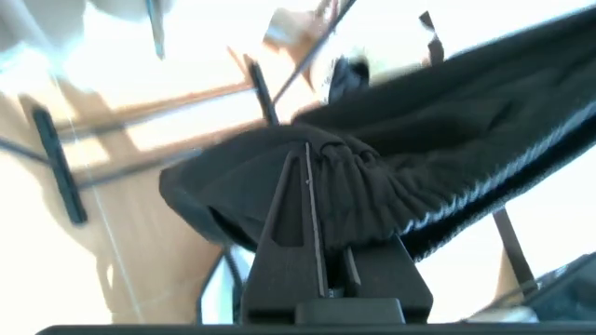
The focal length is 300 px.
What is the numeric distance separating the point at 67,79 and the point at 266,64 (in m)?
0.71

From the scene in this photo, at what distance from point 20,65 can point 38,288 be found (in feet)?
2.23

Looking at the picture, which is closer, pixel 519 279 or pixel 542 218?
pixel 542 218

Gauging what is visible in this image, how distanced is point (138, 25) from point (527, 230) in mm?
1788

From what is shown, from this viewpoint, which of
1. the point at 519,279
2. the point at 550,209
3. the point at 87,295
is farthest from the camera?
the point at 519,279

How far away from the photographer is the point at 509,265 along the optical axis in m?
1.56

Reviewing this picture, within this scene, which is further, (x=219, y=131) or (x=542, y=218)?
(x=542, y=218)

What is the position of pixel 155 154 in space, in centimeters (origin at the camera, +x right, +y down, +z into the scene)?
(-50.6, -4.4, 109.6)

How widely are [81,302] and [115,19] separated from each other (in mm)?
871

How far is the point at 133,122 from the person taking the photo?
3.571 ft

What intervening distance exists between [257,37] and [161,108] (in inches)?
17.83

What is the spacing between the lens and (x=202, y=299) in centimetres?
85.7

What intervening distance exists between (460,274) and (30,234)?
1.73 m

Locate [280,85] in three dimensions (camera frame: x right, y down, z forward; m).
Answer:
(-0.062, -0.349, 1.298)

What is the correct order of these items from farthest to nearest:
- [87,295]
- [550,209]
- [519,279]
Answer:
[519,279], [550,209], [87,295]

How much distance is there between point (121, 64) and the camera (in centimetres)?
108.8

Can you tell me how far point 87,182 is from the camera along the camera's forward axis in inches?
39.85

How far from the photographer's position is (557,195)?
50.38 inches

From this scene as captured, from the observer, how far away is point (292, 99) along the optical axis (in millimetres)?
1307

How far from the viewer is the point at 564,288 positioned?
43.7 centimetres

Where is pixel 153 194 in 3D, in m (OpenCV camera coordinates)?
(-0.504, 0.099, 1.077)

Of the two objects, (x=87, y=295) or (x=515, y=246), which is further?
(x=515, y=246)

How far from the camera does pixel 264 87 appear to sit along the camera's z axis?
4.074 feet
